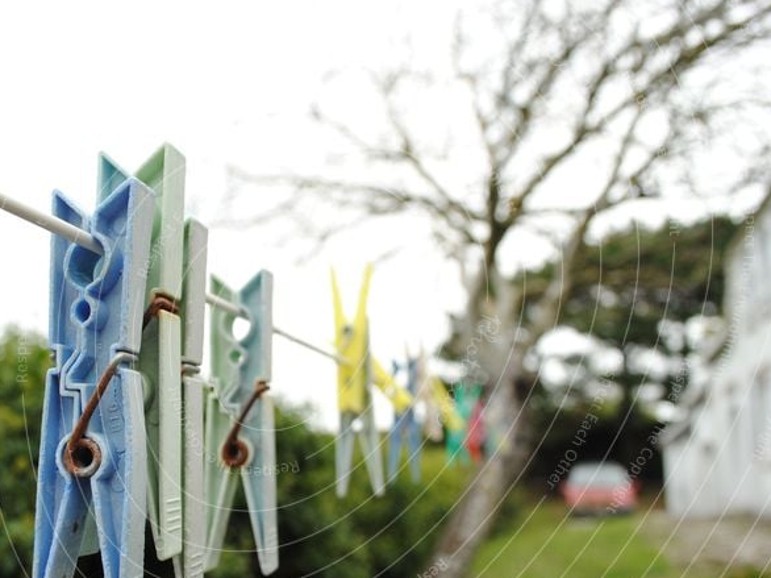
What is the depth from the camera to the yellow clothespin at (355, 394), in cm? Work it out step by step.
Edges: (368, 264), (374, 494)
Real size parallel to the image plane ≈ 8.7 cm
Size in pixels = sqrt((374 - 368)^2 + (494 - 264)^2) = 230 px
Focal length ≈ 670 px
Depth = focal length * real size / size in pixels = 670 * 8.7 / 230 = 25.3 cm
